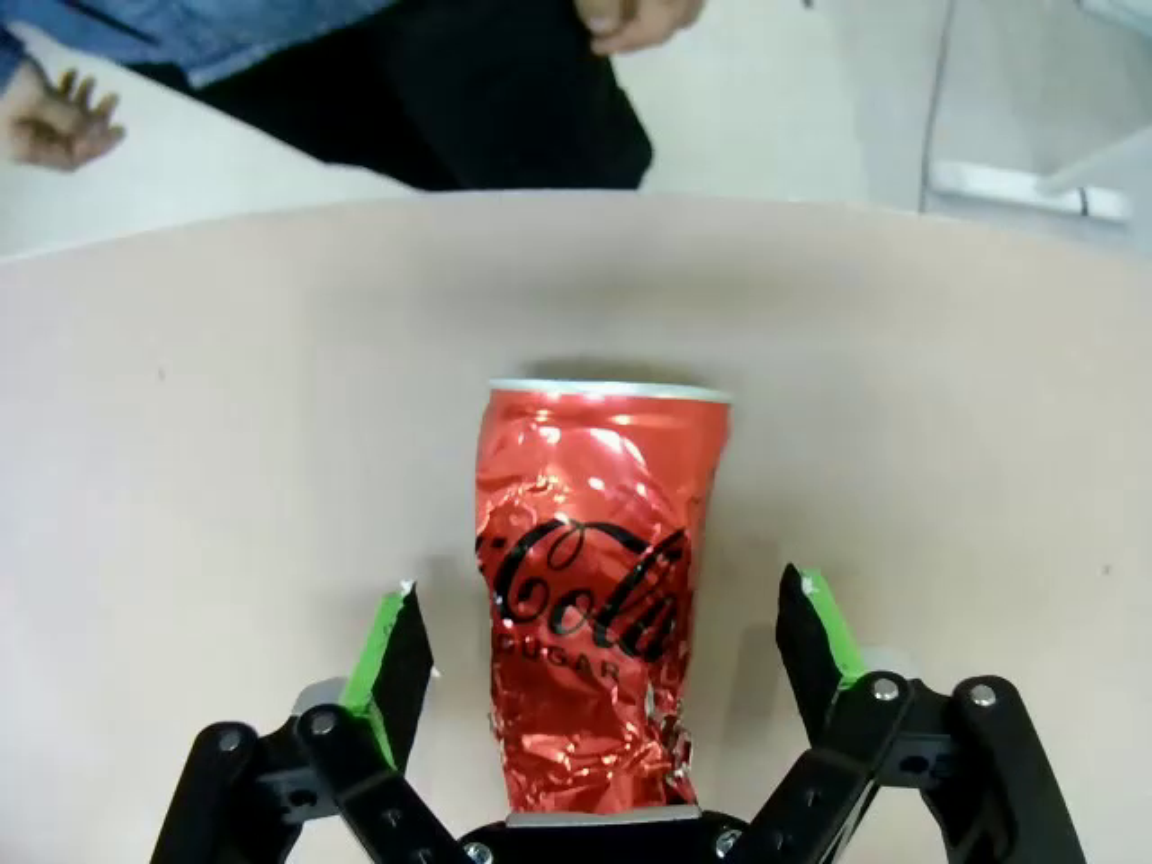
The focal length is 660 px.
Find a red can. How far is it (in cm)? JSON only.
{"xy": [594, 468], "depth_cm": 11.7}
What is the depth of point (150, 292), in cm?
17.3
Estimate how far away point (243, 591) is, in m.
0.176
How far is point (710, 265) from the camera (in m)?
0.158
